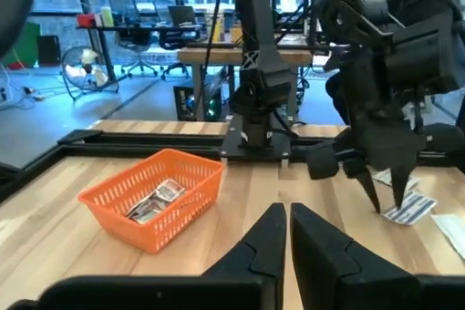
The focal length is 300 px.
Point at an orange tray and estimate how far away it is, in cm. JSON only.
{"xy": [110, 199], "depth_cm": 39.0}
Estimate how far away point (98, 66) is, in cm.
378.1
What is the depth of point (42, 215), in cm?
41.5
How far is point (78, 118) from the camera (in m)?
3.108
